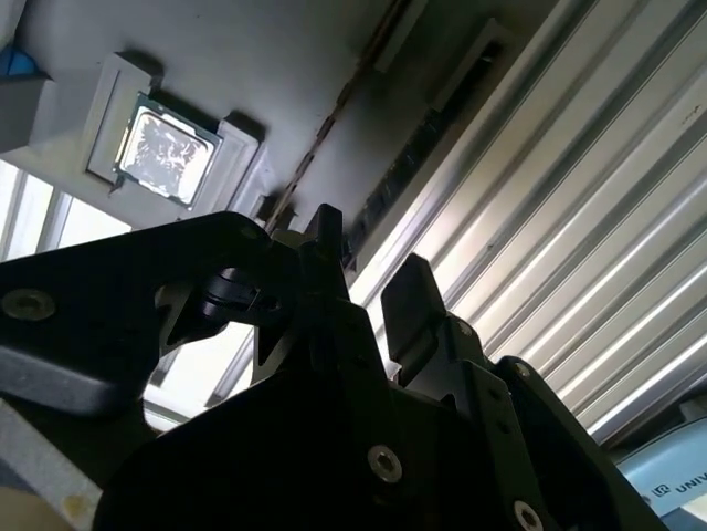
The depth of the surface at (439, 405) is 88 mm.
Looking through the camera, the surface at (51, 388) is about 61 mm away.
Out of the surface at (265, 371) and the surface at (219, 50), closest to the camera is the surface at (265, 371).
Along the camera's viewing axis, the surface at (236, 372) is 264 mm out.
The camera sees the surface at (178, 156) at a depth of 183 mm.
